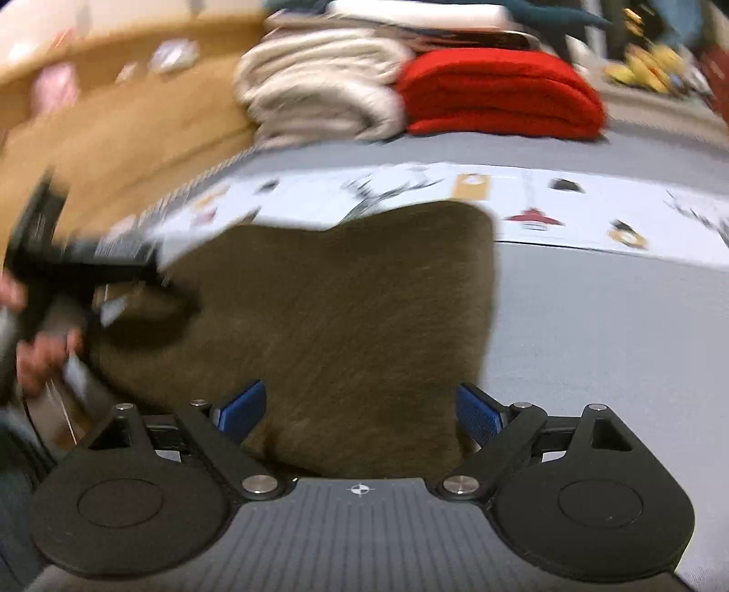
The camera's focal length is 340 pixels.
sensor-to-spot at 385,494 distance (mm) ... 55
sensor-to-spot at 550,226 distance (mm) ... 390
sensor-to-spot at 337,168 distance (mm) ... 741
sensor-to-spot at 193,250 distance (mm) ... 340
sensor-to-spot at 535,198 distance (mm) ... 460
